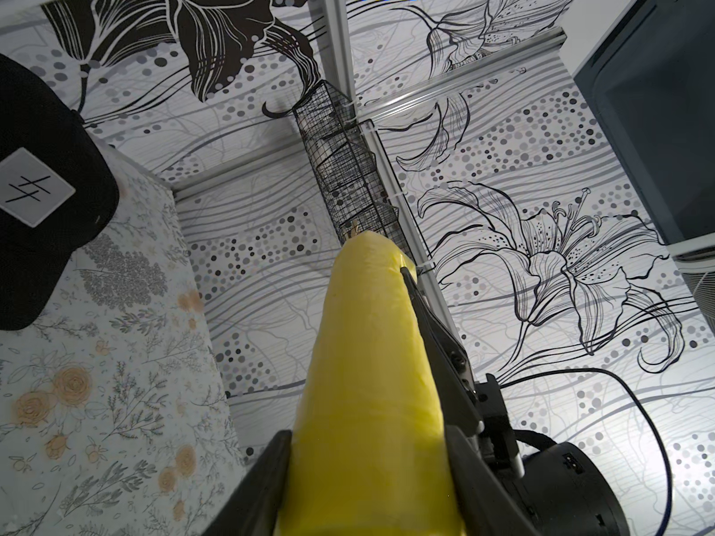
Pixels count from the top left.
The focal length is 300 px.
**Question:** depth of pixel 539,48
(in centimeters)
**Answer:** 68.4 cm.

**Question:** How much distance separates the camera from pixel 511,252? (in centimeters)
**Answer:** 62.8 cm.

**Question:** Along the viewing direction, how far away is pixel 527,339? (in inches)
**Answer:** 23.6 in.

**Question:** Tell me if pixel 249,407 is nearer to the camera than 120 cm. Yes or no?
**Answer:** Yes.

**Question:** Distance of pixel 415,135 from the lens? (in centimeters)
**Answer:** 68.6 cm.

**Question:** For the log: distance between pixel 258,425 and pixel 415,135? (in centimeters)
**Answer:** 67.6 cm.

